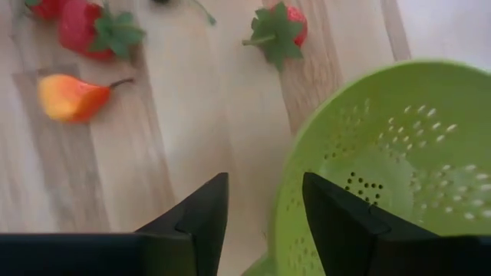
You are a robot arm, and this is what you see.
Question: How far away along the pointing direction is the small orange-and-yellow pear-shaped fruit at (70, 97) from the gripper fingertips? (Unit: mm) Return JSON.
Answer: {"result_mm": 37}

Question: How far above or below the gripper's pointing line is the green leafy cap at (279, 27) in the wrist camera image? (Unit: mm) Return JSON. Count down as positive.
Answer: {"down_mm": -68}

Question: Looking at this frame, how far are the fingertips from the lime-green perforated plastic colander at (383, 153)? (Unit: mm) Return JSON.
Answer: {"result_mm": 98}

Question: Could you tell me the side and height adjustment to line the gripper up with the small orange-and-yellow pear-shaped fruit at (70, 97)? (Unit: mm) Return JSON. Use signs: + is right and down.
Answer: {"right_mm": -107, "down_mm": -31}

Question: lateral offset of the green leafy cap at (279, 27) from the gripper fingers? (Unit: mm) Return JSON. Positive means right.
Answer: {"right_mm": 9}

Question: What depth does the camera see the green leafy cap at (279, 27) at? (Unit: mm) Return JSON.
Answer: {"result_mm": 148}

